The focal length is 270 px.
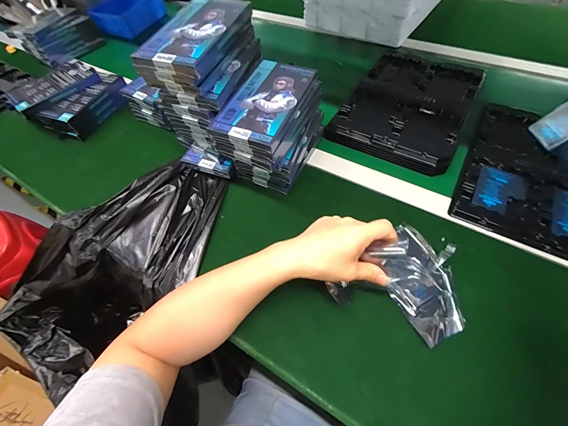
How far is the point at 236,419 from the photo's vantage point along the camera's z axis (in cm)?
50.0

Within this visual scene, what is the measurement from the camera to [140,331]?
0.987ft

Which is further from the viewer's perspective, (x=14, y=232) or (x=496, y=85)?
(x=14, y=232)

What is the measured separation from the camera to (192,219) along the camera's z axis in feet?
1.415

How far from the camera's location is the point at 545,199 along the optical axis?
0.406m

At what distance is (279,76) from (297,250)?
0.270 meters

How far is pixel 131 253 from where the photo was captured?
0.413m

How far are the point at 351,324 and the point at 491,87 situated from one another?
0.552m

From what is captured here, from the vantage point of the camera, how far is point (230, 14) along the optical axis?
1.257 feet

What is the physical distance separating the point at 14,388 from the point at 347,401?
852mm

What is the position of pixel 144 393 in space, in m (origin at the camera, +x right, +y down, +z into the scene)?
(-0.133, 0.173, 0.257)

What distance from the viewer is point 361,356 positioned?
0.319m

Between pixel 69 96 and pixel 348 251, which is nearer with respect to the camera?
pixel 348 251

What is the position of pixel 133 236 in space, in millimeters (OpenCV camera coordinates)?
(-240, 37, 428)

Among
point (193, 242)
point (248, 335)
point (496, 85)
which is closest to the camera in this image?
point (248, 335)

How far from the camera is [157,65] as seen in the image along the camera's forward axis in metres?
0.339

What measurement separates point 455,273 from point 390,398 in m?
0.188

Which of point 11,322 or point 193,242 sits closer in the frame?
point 193,242

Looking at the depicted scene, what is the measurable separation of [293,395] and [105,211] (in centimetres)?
48.8

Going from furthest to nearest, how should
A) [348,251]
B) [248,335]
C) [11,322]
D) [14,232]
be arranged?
1. [14,232]
2. [11,322]
3. [248,335]
4. [348,251]

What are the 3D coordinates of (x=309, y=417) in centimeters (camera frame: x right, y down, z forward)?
(4.8, 37.9, 49.7)

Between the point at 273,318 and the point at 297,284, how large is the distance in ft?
0.172

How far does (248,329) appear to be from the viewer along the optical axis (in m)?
0.340
